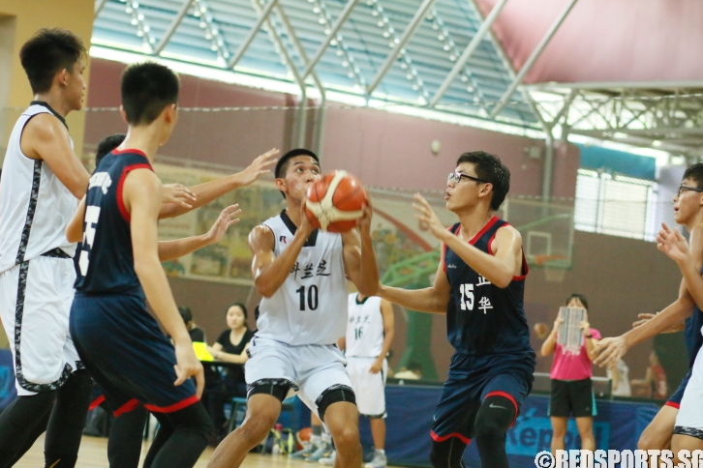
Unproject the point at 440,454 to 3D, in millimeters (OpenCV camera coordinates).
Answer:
(453, 1130, 9346)

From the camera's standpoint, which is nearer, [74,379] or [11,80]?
[74,379]

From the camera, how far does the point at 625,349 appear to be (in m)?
9.63

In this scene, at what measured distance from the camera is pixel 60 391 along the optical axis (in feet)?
27.9

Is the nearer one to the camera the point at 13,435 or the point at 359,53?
the point at 13,435

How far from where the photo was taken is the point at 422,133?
76.2 feet

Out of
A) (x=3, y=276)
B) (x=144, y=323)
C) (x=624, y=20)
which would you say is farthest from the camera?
(x=624, y=20)

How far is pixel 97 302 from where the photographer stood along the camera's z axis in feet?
22.7

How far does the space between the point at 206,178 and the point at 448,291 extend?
11.8 meters

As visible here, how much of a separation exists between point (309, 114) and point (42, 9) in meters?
3.73

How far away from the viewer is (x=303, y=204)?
9.07m

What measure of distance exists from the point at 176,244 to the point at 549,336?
10982 millimetres

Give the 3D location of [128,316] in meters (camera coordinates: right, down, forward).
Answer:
(-0.84, 0.31, 6.88)

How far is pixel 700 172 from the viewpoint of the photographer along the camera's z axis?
993 cm

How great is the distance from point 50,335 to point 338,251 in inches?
81.0

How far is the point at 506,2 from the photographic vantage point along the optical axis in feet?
107

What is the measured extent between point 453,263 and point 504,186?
1.66 feet

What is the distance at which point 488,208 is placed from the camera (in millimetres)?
9797

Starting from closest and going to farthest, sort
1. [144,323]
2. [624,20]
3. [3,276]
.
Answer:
1. [144,323]
2. [3,276]
3. [624,20]

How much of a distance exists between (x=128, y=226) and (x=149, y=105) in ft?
1.59

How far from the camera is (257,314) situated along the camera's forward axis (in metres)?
9.92

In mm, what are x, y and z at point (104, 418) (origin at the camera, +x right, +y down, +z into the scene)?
(-2910, 2169, 21507)

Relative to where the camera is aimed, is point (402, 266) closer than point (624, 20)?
Yes
